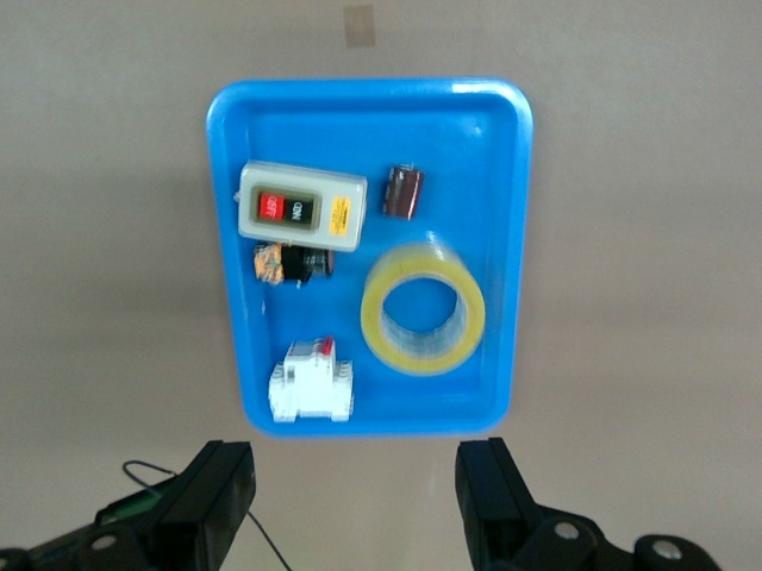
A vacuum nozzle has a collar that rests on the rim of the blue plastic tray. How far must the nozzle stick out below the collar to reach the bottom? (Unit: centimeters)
2.9
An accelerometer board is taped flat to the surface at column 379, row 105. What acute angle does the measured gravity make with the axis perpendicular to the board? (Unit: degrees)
58
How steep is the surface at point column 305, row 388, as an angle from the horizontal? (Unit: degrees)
3
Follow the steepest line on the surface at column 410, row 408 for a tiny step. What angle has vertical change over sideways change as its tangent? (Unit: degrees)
58
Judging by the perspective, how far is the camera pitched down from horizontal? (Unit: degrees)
71
